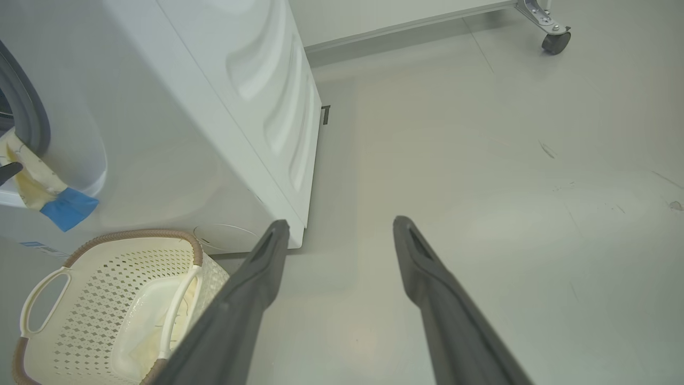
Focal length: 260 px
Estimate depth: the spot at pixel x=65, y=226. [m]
Roughly 0.328 m from the viewpoint.
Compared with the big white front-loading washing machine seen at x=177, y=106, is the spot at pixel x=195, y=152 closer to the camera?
No.
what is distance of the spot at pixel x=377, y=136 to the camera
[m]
Roughly 0.607 m.
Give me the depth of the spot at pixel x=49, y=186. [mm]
303 mm.
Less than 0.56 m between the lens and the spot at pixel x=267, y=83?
Yes.
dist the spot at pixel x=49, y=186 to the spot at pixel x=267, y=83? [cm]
Around 30.5 cm.
